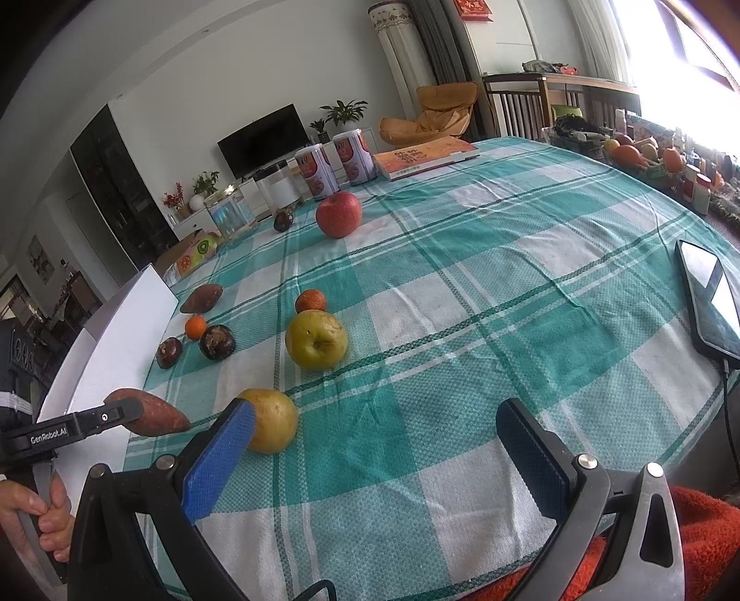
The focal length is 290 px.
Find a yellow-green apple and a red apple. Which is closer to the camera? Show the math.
Yellow-green apple: pixel (314, 334), depth ≈ 20.8 cm
Red apple: pixel (340, 213), depth ≈ 37.0 cm
Depths: 20.8 < 37.0
Closer to the camera: yellow-green apple
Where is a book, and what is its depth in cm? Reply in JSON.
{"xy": [399, 163], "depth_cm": 52.3}
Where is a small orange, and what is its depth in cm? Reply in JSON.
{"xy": [196, 324], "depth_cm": 33.5}
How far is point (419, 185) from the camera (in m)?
0.463
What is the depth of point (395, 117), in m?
2.407
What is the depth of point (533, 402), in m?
0.153
